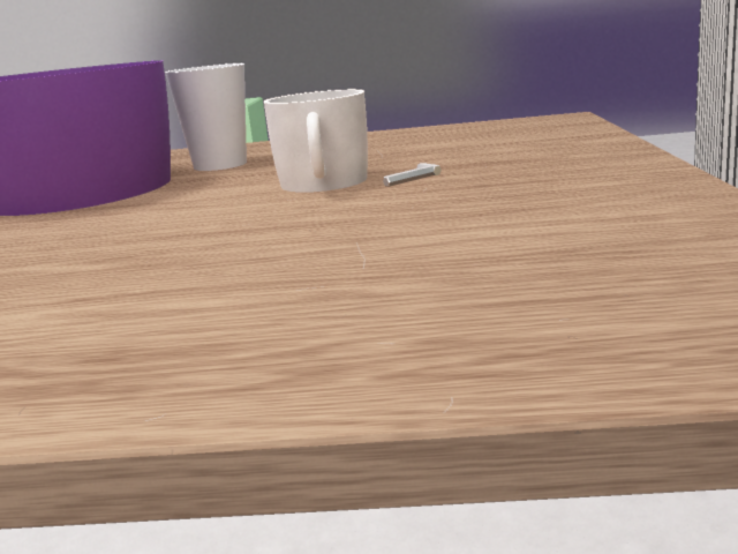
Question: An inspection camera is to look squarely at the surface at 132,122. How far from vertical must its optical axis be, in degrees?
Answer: About 84°.

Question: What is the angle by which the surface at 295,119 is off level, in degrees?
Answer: About 89°.

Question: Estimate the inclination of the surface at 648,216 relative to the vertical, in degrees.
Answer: About 90°.

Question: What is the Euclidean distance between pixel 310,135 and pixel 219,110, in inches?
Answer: About 9 inches.

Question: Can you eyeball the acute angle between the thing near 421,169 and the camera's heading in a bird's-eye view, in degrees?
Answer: About 56°.

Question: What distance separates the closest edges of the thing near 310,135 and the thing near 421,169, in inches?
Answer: About 1 inch.

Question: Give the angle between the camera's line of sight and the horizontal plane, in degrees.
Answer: About 18°.

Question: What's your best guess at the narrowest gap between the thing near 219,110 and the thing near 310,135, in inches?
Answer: About 4 inches.

